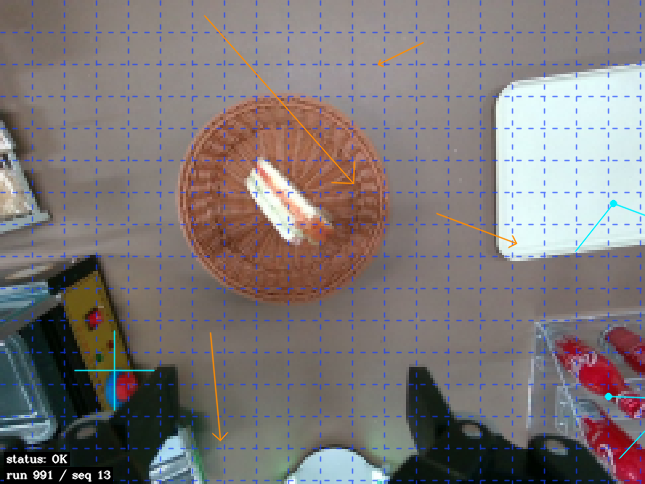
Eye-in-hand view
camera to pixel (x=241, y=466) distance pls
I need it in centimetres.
73.6

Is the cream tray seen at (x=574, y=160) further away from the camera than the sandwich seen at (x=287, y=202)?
Yes

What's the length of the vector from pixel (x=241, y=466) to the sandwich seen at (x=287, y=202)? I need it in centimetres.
54.2

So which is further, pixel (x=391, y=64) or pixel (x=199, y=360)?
pixel (x=199, y=360)

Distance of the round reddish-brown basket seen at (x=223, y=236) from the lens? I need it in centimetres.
59.5

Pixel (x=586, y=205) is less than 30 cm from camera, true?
No

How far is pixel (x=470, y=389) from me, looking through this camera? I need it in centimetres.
69.1

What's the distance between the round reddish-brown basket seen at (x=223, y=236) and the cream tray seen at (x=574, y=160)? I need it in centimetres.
53.9

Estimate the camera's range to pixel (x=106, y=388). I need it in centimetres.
58.9

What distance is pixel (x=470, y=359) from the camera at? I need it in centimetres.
67.5

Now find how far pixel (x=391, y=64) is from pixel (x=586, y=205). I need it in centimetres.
36.7

